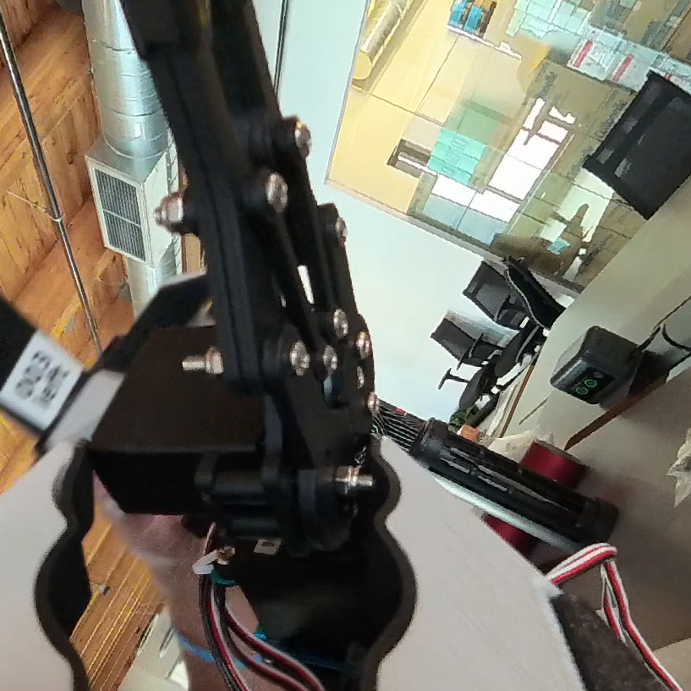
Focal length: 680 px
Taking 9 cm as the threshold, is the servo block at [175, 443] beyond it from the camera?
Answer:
yes
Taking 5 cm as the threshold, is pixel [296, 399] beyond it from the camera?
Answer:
yes
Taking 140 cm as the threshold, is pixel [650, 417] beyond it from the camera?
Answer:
no
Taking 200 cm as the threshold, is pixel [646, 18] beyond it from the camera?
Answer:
yes
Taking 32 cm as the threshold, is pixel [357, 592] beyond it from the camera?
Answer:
no
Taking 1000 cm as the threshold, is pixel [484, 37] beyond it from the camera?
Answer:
no
